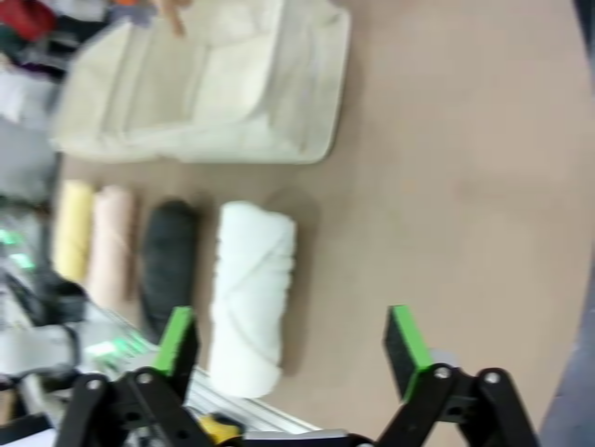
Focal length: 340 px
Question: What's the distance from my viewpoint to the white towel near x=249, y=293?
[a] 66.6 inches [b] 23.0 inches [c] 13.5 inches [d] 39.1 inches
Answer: c

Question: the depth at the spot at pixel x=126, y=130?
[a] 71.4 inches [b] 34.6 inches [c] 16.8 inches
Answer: c

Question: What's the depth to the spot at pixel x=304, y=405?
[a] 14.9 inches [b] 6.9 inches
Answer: a

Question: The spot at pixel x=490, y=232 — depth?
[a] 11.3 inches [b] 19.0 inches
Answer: a

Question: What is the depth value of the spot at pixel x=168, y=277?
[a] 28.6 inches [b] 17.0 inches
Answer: b

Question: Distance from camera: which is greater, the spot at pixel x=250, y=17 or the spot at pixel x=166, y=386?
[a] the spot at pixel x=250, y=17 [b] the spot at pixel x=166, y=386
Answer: a

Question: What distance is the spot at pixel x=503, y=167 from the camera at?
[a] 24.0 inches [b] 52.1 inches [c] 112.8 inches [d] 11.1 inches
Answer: d

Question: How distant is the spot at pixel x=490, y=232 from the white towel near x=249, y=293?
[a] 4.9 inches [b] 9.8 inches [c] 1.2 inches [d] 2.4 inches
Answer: b

